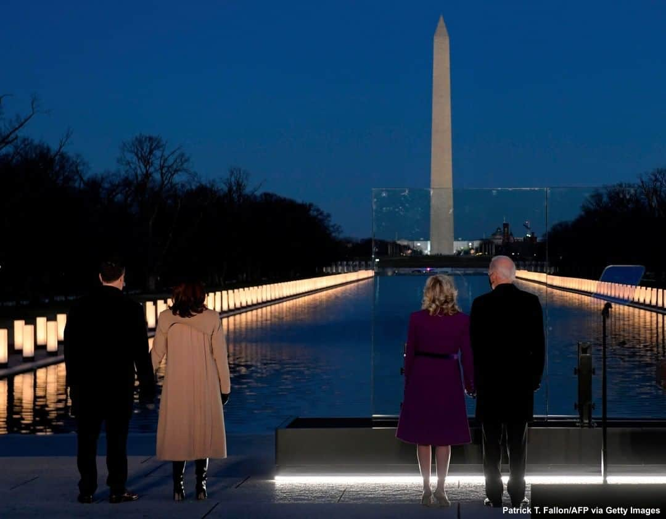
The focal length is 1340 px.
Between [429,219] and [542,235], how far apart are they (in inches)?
42.8

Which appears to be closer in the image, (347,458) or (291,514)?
(291,514)

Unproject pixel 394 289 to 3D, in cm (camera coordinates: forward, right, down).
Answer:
(1256, 58, 28)

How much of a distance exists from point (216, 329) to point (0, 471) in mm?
2916

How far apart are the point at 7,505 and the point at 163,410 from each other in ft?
4.33

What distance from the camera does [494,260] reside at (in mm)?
9836

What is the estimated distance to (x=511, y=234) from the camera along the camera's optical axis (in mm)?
12766

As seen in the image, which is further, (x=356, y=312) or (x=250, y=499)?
(x=356, y=312)

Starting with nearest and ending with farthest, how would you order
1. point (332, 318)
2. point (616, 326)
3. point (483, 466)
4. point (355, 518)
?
point (355, 518), point (483, 466), point (616, 326), point (332, 318)

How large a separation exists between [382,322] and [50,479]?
122 inches

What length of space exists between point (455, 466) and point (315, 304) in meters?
50.1

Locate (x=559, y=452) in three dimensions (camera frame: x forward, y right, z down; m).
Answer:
(11.56, 1.95, 1.66)

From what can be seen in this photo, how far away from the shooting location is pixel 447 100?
75250mm

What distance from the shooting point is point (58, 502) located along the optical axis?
10.0 meters

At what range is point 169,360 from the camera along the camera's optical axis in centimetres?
1016

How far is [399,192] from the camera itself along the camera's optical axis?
12797 mm

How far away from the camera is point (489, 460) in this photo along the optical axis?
9672 mm

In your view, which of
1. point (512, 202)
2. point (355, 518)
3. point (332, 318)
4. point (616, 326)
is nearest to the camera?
point (355, 518)

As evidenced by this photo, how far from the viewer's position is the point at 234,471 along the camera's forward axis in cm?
1213

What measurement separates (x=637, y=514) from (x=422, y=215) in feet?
24.3

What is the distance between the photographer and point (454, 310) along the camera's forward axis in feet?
31.7

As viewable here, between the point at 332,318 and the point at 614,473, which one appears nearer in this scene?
the point at 614,473

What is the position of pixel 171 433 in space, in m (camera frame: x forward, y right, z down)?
(10.05, -1.21, 1.30)
